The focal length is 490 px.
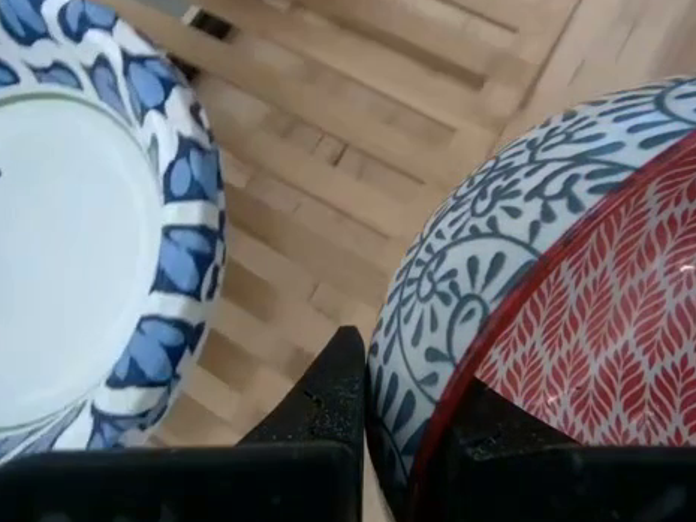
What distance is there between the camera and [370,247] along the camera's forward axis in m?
0.193

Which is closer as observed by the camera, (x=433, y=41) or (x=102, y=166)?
(x=102, y=166)

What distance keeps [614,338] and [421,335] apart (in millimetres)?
80

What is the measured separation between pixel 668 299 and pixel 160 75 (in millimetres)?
159

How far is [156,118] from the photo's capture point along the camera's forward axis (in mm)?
146

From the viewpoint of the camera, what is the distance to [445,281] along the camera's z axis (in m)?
0.075

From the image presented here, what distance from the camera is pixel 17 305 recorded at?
18.0 centimetres

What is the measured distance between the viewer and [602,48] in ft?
1.294

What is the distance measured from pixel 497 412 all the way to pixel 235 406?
0.447 feet

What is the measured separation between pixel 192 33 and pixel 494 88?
0.453ft

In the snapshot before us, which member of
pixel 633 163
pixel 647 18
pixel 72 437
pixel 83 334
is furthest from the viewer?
pixel 647 18

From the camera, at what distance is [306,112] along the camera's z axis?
208 millimetres

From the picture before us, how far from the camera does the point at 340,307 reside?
18.9 cm

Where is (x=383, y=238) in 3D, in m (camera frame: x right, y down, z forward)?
(0.014, -0.009, 0.194)

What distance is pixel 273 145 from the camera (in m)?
0.206

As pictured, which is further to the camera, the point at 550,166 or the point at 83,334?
the point at 83,334

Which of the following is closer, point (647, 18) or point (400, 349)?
point (400, 349)

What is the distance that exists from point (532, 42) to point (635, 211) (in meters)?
0.125

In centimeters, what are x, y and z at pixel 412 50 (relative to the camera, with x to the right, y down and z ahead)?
(2.8, -9.2, 21.2)

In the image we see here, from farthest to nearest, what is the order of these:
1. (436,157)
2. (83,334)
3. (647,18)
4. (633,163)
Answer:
(647,18) > (436,157) > (83,334) > (633,163)

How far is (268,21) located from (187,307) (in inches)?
5.88

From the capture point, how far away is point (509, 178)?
0.080 m

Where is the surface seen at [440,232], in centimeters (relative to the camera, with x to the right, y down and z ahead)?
(1.6, -0.5, 8.4)
